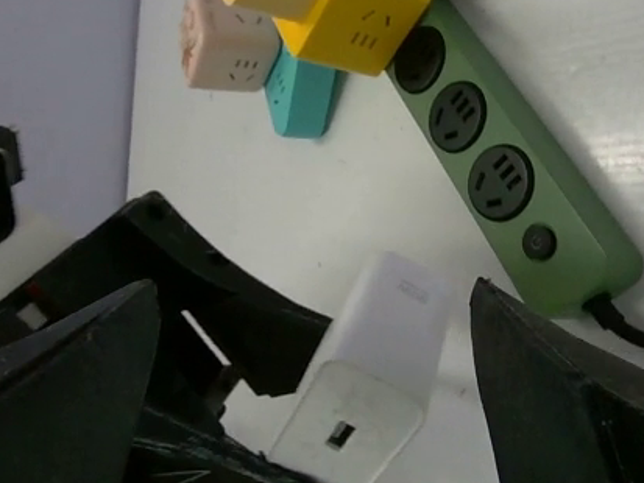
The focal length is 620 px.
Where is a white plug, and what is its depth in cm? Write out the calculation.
Position in the image: (364, 393)
Opposite edges: (317, 354), (426, 408)
Size in the image = √((426 − 317)² + (408 − 354)²) = 122 px
Actual size ≈ 3.2 cm
Distance = focal length × actual size / size in the image = 620 × 3.2 / 122 = 16.3 cm
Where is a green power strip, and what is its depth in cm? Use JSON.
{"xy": [565, 253], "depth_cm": 26.2}
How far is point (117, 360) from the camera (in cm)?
12.2
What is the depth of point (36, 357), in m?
0.096
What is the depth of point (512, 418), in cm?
11.3
